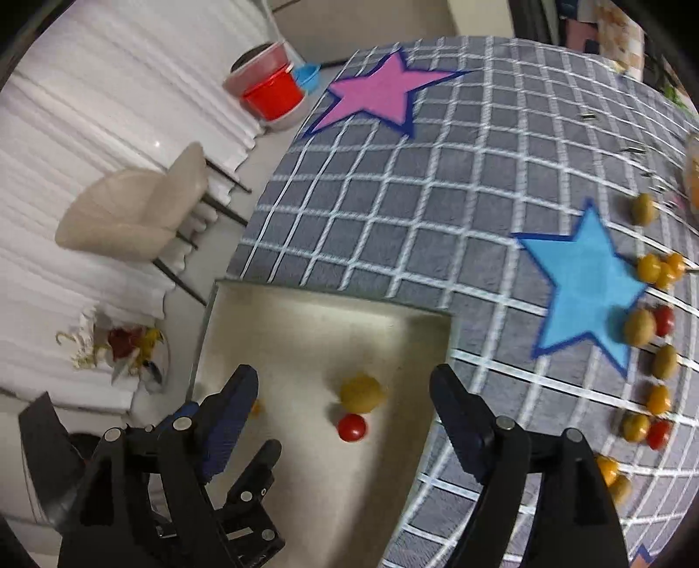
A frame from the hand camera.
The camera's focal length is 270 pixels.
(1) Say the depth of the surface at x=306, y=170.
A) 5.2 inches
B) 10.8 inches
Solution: B
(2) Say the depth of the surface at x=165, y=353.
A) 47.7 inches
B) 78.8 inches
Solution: A
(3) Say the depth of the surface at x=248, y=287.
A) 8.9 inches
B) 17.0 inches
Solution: A
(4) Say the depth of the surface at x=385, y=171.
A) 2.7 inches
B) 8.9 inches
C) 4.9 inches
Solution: B
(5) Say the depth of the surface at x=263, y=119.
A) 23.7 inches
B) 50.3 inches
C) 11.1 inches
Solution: B
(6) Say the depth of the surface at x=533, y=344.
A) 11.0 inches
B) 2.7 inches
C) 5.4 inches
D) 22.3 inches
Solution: C
